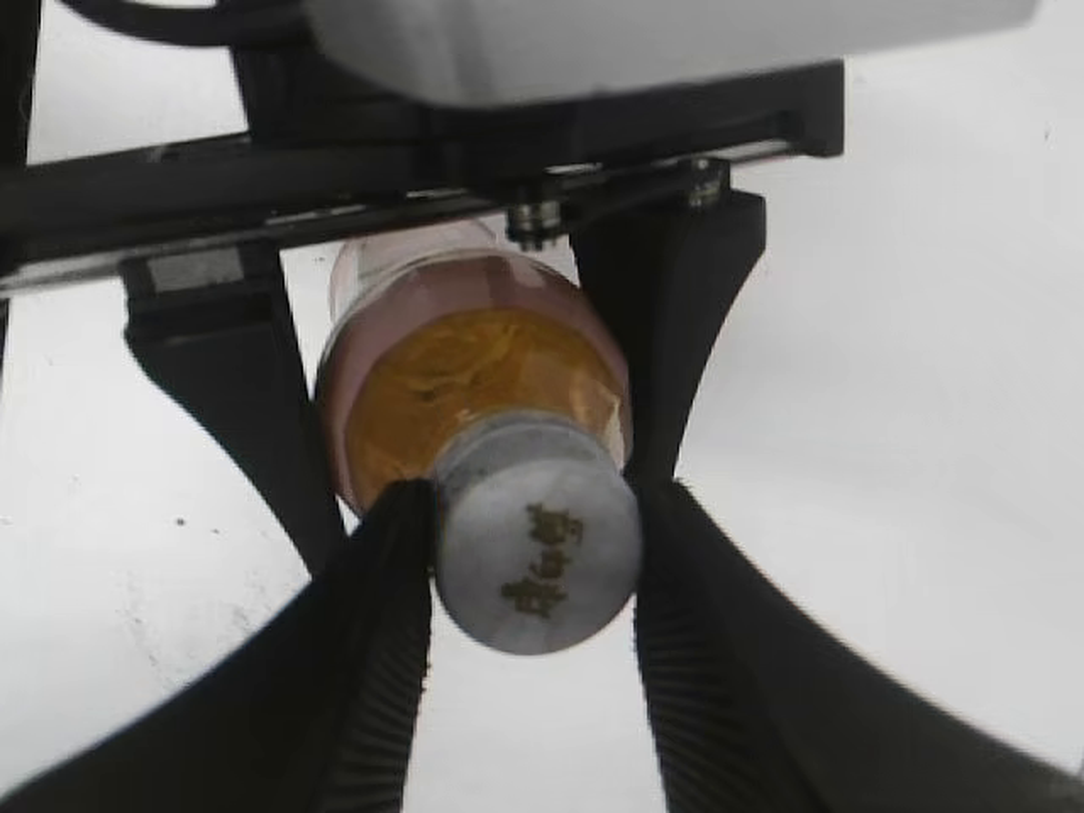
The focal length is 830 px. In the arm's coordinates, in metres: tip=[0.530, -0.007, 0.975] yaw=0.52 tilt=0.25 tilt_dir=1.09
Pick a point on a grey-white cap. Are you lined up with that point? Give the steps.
Grey-white cap: pixel (537, 553)
Going straight down, the gripper lands at: (537, 549)
Gap right in the picture ≈ -0.003 m
Gap up in the picture ≈ 0.007 m
Picture right, in the arm's axes = (cos(yaw), sin(yaw)) = (cos(0.52), sin(0.52)) = (0.868, 0.497)
Picture up, in the arm's axes = (-sin(yaw), cos(yaw)) = (-0.497, 0.868)
Move = gap right · picture right + gap up · picture up = -0.003 · (0.868, 0.497) + 0.007 · (-0.497, 0.868) = (-0.006, 0.005) m
New position = tip + move = (0.530, -0.007) + (-0.006, 0.005) = (0.524, -0.002) m
Length of the move = √((-0.006)² + 0.005²) = 0.008 m
Lined up (within 0.02 m)? 0.008 < 0.02, so yes
